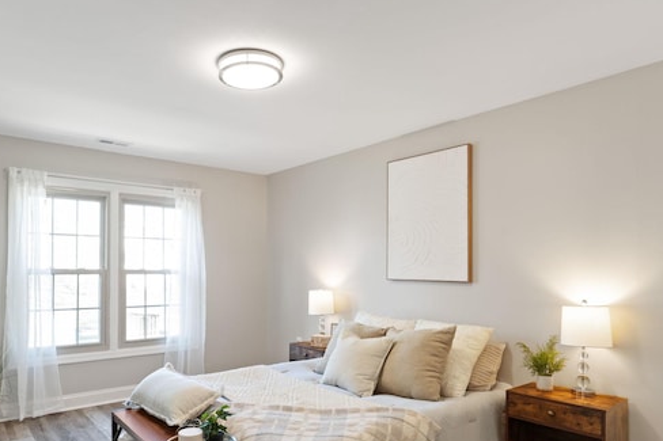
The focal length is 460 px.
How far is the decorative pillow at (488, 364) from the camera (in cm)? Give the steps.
Opposite edges: (493, 342), (480, 391)
Actual size: about 33.9 cm
Apparent size = sqrt((493 - 480)^2 + (391 - 342)^2) = 51 px
Depth = focal length * actual size / apparent size = 460 * 33.9 / 51 = 305.8 cm
